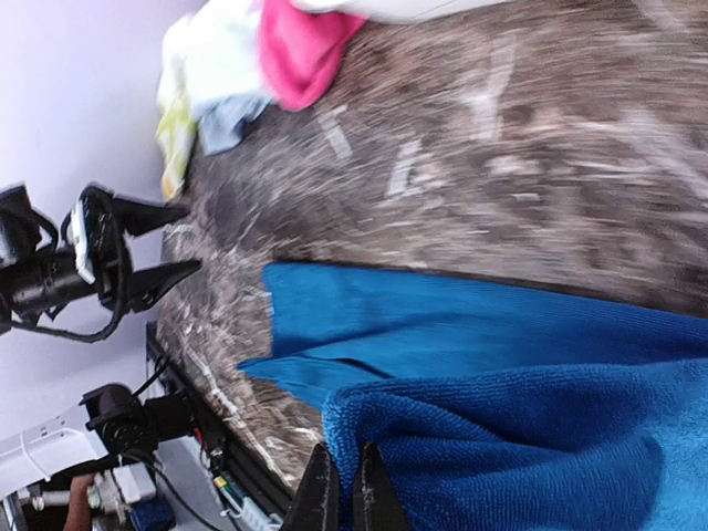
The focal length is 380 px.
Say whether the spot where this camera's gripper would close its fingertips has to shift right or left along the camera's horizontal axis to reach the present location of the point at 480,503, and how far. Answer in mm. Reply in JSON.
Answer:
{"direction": "right", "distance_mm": 41}

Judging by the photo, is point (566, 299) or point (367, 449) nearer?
point (367, 449)

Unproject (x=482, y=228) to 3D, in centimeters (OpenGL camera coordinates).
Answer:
(8.0, 2.2, -20.8)

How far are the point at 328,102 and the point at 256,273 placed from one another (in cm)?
17.5

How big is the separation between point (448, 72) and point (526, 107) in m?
0.059

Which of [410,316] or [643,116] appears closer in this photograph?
[643,116]

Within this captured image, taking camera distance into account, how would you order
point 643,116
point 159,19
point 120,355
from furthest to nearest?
point 120,355, point 159,19, point 643,116

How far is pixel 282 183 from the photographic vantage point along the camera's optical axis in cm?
33.3

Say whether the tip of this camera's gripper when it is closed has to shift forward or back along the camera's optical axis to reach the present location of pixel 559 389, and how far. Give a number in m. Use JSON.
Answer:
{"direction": "forward", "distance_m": 0.033}

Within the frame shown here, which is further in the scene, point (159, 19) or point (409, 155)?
point (159, 19)

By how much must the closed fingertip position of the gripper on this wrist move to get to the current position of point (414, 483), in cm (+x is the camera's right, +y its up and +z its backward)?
(2.1, -1.3, -0.5)

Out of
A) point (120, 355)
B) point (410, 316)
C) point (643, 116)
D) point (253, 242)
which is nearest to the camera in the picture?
point (643, 116)

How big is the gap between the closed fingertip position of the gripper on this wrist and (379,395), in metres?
0.021

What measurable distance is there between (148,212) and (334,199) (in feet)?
0.599

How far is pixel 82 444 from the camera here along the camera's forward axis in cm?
34.3

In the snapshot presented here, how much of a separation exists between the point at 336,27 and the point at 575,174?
0.189 meters

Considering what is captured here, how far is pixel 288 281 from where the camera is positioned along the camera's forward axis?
0.314 meters

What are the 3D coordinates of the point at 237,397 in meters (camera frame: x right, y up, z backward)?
(-0.120, -0.148, -0.400)

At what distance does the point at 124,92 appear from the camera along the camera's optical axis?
0.477 m

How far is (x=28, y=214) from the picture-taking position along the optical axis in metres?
0.263

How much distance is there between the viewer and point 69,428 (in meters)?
0.339

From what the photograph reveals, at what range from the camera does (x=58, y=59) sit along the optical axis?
0.386 m

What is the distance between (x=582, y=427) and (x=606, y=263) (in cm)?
8.3

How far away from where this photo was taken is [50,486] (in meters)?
0.724

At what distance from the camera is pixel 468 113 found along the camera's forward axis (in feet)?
0.689

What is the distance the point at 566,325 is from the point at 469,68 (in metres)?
0.162

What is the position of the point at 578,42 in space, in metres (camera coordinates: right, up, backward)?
(0.130, 0.124, -0.158)
